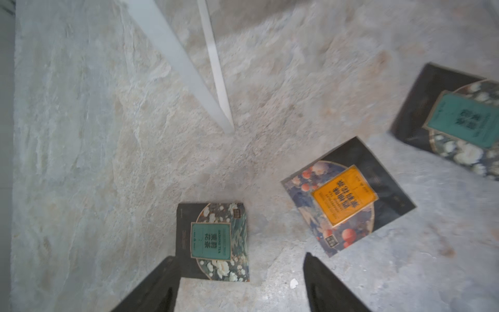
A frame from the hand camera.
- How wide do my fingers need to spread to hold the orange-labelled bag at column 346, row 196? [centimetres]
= 8.9
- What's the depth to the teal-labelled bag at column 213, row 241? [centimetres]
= 19.4
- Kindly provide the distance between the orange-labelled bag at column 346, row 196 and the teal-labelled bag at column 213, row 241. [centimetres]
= 14.5
